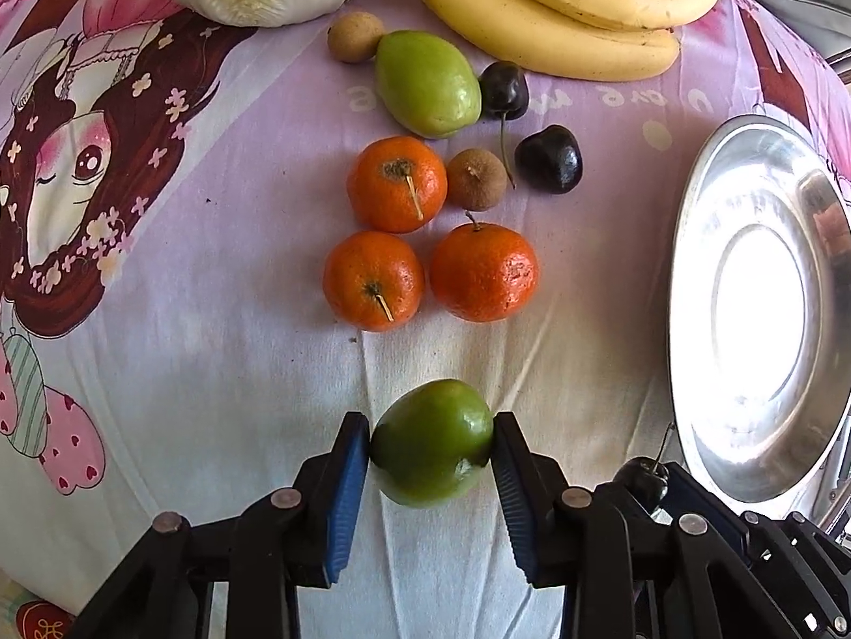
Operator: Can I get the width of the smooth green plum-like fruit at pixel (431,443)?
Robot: 1.4 in.
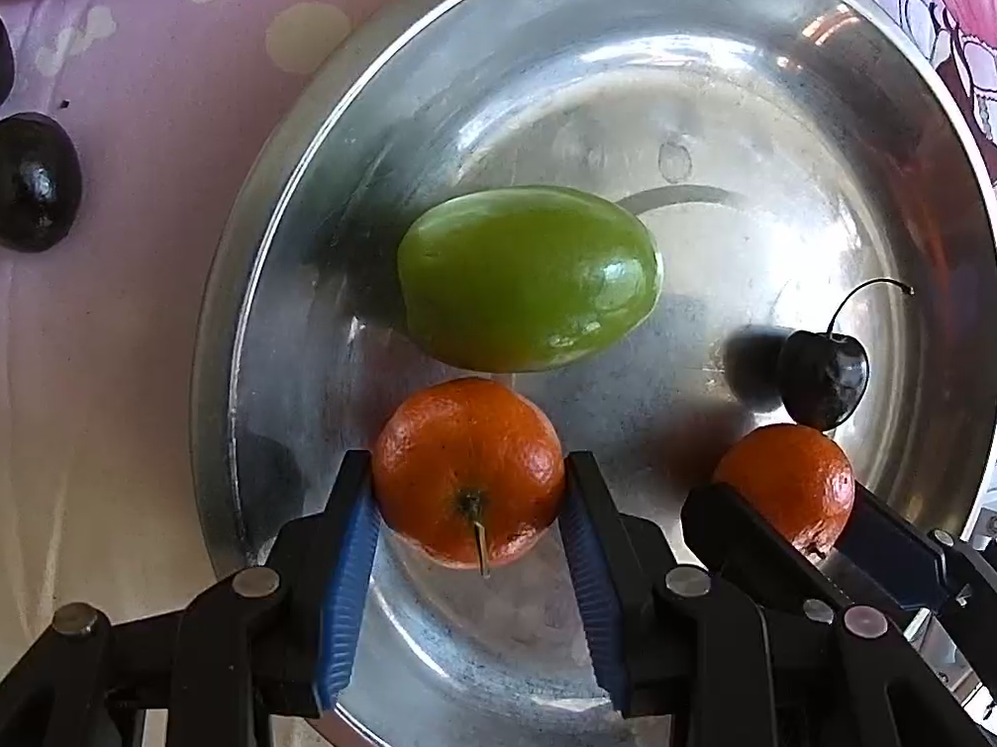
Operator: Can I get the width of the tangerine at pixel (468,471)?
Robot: 1.4 in.
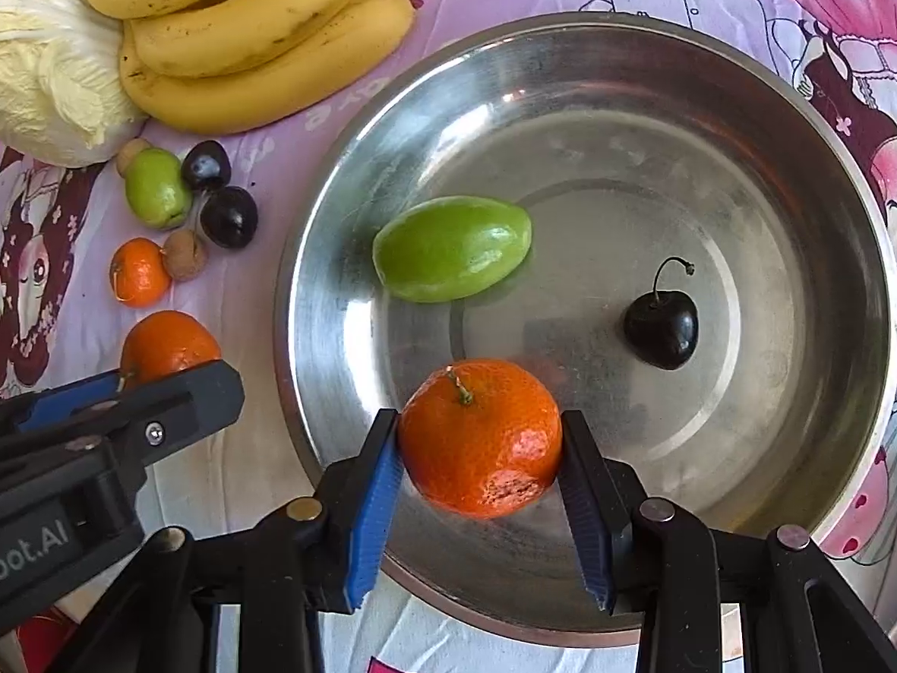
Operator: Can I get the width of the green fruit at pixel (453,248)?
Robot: 1.4 in.
